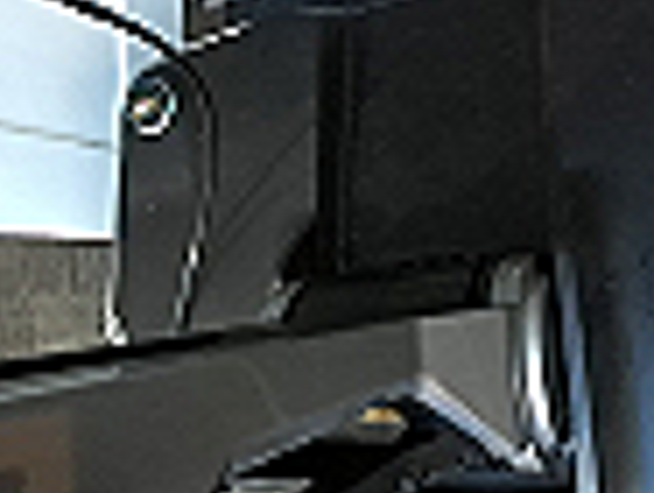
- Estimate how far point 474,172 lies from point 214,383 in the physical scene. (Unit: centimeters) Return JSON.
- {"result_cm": 34.6}
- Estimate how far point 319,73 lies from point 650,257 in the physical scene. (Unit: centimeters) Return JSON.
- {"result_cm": 30.0}
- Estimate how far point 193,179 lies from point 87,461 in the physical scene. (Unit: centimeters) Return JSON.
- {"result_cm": 46.3}
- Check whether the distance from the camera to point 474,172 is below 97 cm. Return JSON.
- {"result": true}
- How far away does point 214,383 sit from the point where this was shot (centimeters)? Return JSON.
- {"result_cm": 15.3}
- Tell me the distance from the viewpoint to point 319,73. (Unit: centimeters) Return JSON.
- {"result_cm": 51.7}
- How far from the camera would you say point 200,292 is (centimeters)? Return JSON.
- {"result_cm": 54.3}
